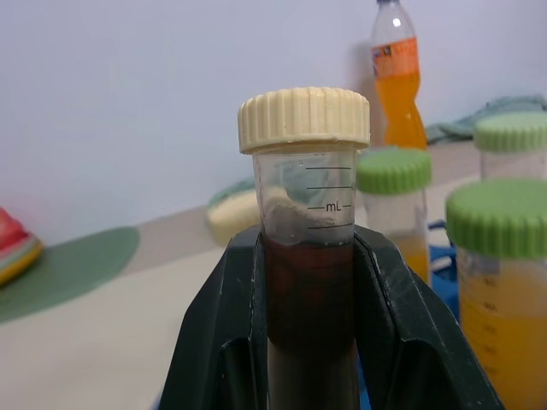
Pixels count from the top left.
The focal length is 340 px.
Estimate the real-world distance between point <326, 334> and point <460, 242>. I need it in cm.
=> Point <326, 334> and point <460, 242> are 5 cm apart.
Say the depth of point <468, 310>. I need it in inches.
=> Point <468, 310> lies at roughly 5 in from the camera.
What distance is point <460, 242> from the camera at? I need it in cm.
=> Point <460, 242> is at a depth of 10 cm.
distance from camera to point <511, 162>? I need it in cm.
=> Relative to the camera, point <511, 162> sits at a depth of 16 cm.
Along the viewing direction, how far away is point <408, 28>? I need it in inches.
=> Point <408, 28> appears at a camera distance of 18 in.
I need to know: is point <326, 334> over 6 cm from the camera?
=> Yep.
